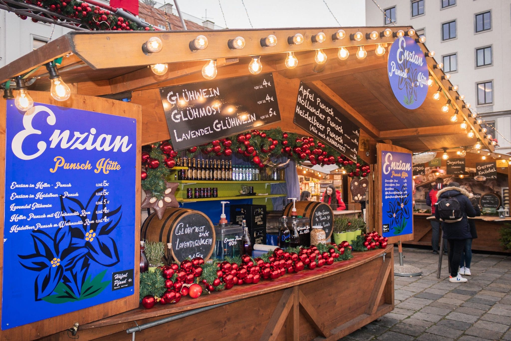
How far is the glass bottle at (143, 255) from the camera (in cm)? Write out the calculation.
Endpoints: (143, 240), (142, 272)
Actual size ≈ 20.6 cm
Size in pixels = √((143 - 142)² + (272 - 240)²) = 32 px
Focal length ≈ 390 px
Depth = focal length · actual size / size in pixels = 390 · 20.6 / 32 = 251.1 cm
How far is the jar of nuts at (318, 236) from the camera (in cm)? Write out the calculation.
Endpoints: (316, 225), (316, 245)
Actual size ≈ 19.5 cm
Size in pixels = 245 - 225 = 20 px
Depth = focal length · actual size / size in pixels = 390 · 19.5 / 20 = 380.2 cm
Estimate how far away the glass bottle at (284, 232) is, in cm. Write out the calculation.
Endpoints: (285, 216), (283, 249)
Actual size ≈ 33.0 cm
Size in pixels = √((285 - 283)² + (249 - 216)²) = 33 px
Depth = focal length · actual size / size in pixels = 390 · 33.0 / 33 = 390.0 cm
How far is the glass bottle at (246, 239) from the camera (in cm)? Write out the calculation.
Endpoints: (245, 219), (246, 254)
Actual size ≈ 31.4 cm
Size in pixels = √((246 - 245)² + (254 - 219)²) = 35 px
Depth = focal length · actual size / size in pixels = 390 · 31.4 / 35 = 349.9 cm
